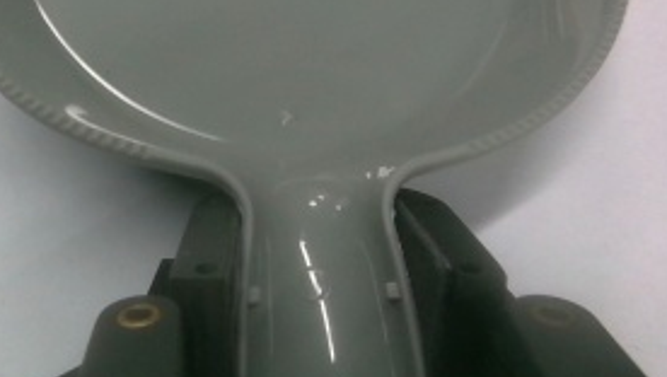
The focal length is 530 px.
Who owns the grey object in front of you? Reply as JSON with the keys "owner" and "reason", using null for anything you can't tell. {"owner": null, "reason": "The photo doesn't show who owns it."}
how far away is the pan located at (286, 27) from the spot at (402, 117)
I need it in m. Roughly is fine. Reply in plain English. Close to 0.04m.
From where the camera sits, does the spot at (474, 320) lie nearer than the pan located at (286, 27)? yes
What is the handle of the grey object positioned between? Your two dark gripper jaws
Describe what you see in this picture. A shiny grey pan-like object with a rounded body and a ridged rim lies over a pale surface, with its handle between dark gripper jaws.
